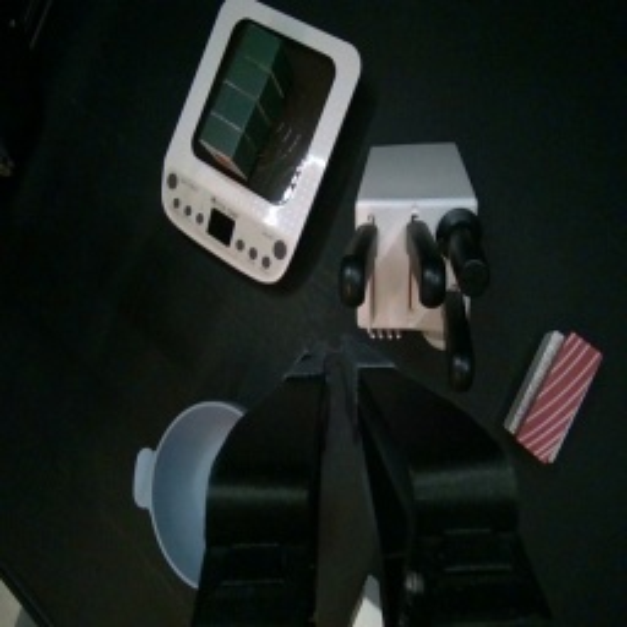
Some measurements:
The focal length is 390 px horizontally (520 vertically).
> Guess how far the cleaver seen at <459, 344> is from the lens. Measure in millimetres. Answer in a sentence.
From the look of it, the cleaver seen at <459, 344> is 186 millimetres from the camera.
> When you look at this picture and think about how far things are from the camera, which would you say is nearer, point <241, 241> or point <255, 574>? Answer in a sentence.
Between point <241, 241> and point <255, 574>, the one that comes first in depth is point <255, 574>.
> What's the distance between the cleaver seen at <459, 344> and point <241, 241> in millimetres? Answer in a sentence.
The real-world distance between the cleaver seen at <459, 344> and point <241, 241> is approximately 227 millimetres.
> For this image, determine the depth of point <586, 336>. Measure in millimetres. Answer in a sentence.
The range from the camera to point <586, 336> is 302 millimetres.
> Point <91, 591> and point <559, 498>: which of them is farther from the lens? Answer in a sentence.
Comparing point <559, 498> and point <91, 591>, the more distant object is point <91, 591>.
